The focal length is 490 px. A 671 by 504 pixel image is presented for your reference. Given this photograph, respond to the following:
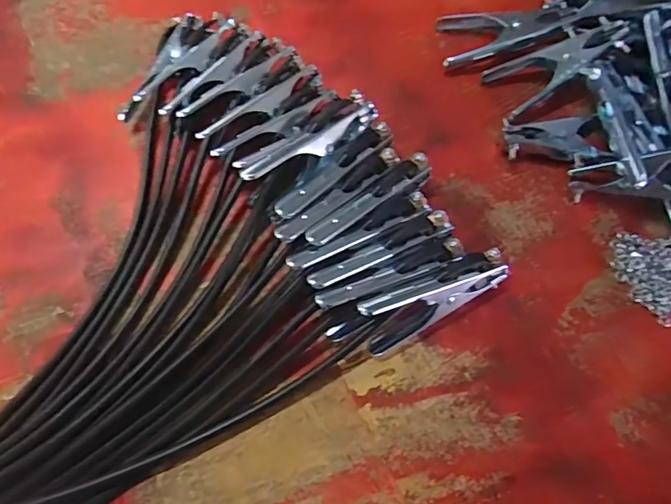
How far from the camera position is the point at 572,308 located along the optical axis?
0.439 metres

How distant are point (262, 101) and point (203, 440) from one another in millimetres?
306

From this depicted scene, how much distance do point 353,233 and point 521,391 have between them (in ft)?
0.670

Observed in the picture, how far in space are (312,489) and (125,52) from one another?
18.45 inches

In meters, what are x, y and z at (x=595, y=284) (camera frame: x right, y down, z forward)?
(0.239, 0.030, 0.451)

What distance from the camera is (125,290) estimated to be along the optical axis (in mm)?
442

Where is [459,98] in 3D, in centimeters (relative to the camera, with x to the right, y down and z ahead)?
(12.5, -15.3, 49.2)

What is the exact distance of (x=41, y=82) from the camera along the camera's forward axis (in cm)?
50.9

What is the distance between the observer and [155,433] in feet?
1.356

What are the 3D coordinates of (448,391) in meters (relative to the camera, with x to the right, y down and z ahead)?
(0.097, 0.119, 0.418)

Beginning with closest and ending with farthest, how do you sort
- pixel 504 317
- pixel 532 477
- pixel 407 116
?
pixel 532 477 < pixel 504 317 < pixel 407 116

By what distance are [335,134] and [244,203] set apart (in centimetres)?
10.8

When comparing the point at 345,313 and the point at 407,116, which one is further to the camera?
the point at 407,116

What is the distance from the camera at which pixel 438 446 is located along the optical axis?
16.05 inches

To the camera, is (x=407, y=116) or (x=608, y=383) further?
(x=407, y=116)

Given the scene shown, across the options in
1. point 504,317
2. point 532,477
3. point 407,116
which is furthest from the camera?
point 407,116

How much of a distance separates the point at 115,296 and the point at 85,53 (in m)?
0.271

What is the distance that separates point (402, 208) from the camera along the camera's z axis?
430 millimetres

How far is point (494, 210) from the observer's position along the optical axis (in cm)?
45.9

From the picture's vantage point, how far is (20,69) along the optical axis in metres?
0.513

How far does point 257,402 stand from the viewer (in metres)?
0.417

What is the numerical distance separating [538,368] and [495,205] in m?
0.152

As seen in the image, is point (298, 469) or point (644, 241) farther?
point (644, 241)
